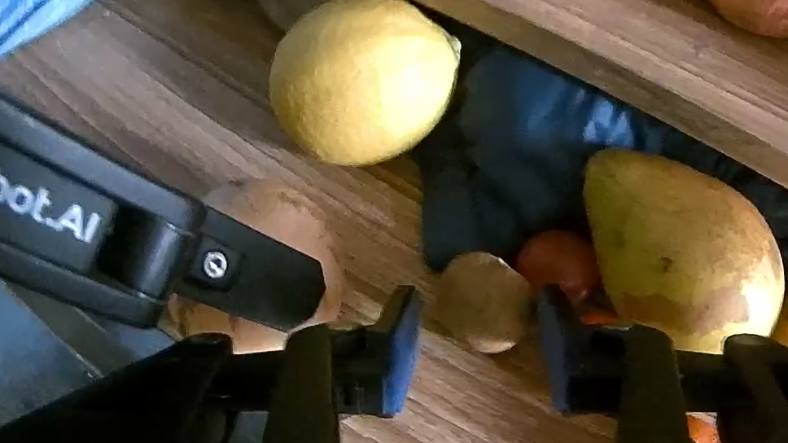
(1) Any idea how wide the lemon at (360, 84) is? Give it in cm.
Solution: 5.6 cm
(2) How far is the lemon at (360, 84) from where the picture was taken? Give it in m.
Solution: 0.178 m
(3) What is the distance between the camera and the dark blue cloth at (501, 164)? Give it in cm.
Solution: 19.0 cm
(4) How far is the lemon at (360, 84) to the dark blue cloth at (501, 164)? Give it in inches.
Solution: 2.0 in
